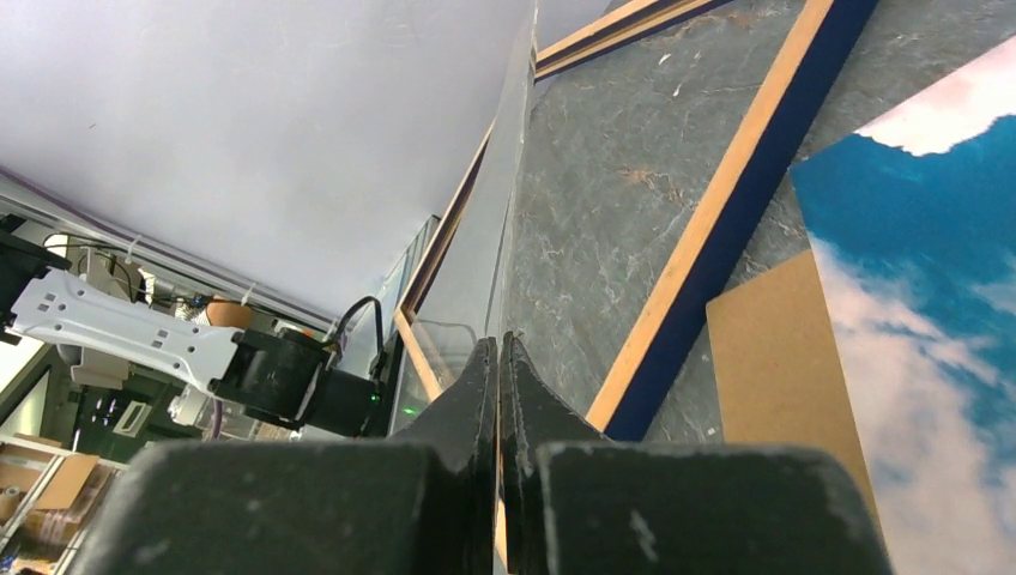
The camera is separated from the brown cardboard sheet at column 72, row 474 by 274.1 centimeters.
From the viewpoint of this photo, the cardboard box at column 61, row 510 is 263.7 centimeters away.
